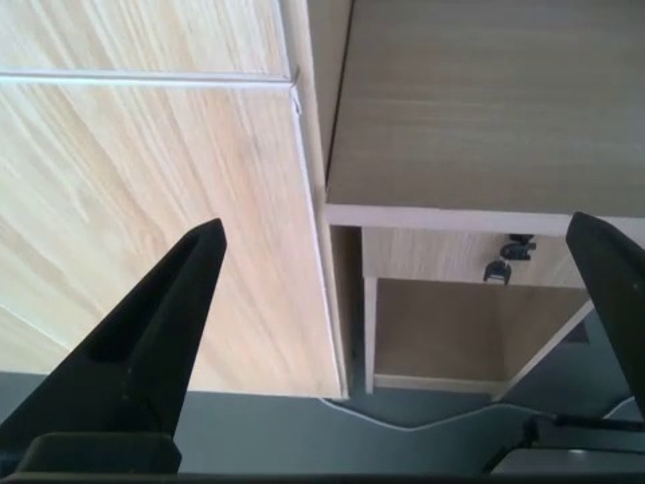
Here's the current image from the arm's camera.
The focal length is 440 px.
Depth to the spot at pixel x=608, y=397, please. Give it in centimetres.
94.2
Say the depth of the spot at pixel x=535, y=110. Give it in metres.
0.425
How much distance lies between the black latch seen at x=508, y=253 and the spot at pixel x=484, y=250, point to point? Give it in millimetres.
33
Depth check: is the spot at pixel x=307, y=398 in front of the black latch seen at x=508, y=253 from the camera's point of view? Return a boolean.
False
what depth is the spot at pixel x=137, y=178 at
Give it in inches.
15.1
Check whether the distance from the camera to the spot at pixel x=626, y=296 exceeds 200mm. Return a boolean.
False
